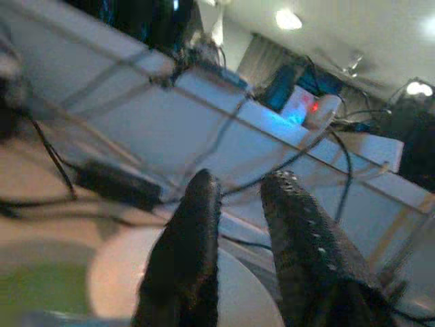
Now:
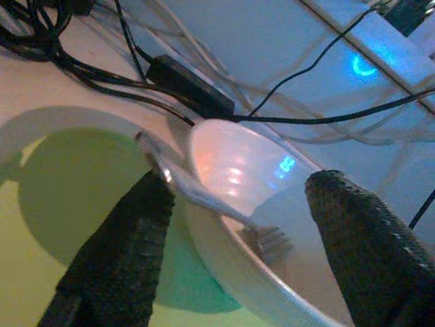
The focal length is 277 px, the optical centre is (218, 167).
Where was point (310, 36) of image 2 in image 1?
[208, 123]
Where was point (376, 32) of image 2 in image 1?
[258, 111]
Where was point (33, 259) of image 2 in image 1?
out of view
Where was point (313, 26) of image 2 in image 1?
[209, 115]
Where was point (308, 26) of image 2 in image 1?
[205, 116]
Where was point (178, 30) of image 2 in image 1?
[98, 136]
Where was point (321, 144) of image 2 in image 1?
[245, 205]
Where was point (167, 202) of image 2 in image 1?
on the gripper
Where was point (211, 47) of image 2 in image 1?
[130, 144]
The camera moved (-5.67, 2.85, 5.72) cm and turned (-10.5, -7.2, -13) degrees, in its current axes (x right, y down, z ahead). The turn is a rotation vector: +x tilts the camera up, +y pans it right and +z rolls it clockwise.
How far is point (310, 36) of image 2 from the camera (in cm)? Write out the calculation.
Match in image 1: (208, 123)
Lens distortion: small
With the camera's turn undone = (208, 123) rotated by (10.5, 7.2, 13) degrees = (260, 72)
Parallax in x = 260 - 310 = -50 px
Pixels from centre = 260 - 218 = 42 px
Depth = (focal length * move right - pixels from centre * move ahead) / parallax = (277 * (-5.67) - 42 * 5.72) / (-50) = (-1570.59 - 240.24) / (-50) = -1810.83 / (-50) = 36.2 cm
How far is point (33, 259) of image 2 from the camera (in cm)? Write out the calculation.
Match in image 1: out of view, so can't triangulate
Depth by eye ~ 12.3 cm
